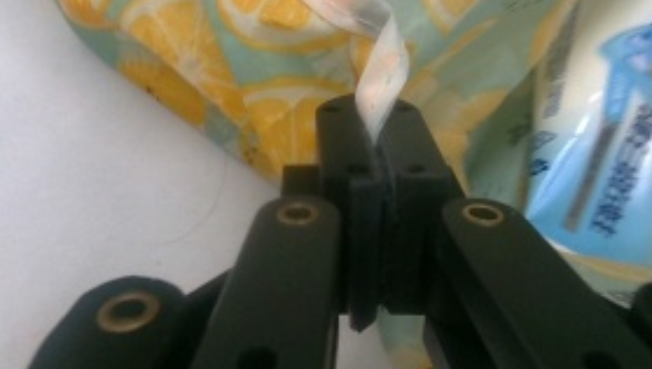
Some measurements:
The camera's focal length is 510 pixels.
1. What's the camera's distance to the pale ribbon located at column 382, row 82?
(A) 21.9 centimetres (B) 10.6 centimetres (C) 31.6 centimetres (D) 15.2 centimetres
B
2. distance from the spot at pixel column 569, row 173 to the pale ribbon located at column 382, row 82?
(A) 4.4 centimetres (B) 7.2 centimetres
B
3. Say the depth of the spot at pixel column 459, row 353.
(A) 35.3 centimetres (B) 7.9 centimetres (C) 21.4 centimetres (D) 13.0 centimetres
B
4. What's the distance from my viewpoint to the spot at pixel column 569, row 173?
(A) 14.5 centimetres (B) 7.8 centimetres
A
5. Checking: how far is the spot at pixel column 54, row 59 from my camera right now?
(A) 33.4 centimetres (B) 60.4 centimetres (C) 18.4 centimetres (D) 109.2 centimetres
C
6. For this image, determine the depth of the spot at pixel column 176, row 185.
(A) 16.9 centimetres (B) 12.0 centimetres
A
